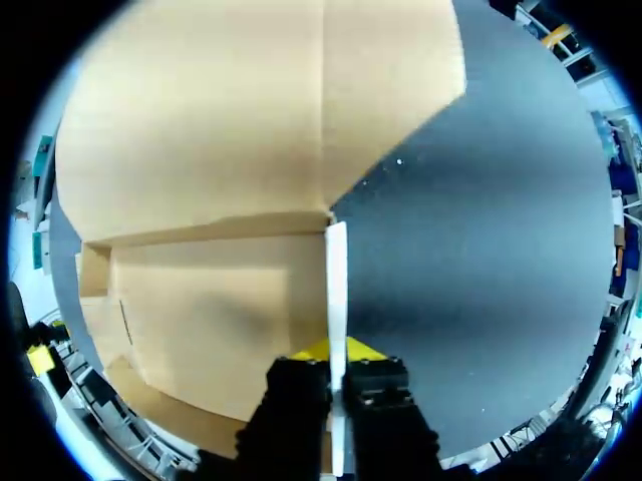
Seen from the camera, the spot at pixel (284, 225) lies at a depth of 0.10 m.
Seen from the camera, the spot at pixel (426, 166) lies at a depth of 0.10 m.
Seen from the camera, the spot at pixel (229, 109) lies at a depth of 0.09 m.
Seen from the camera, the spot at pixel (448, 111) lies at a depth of 0.09 m.
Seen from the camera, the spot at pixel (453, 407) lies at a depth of 0.12 m.
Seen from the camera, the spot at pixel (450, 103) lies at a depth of 0.09 m.
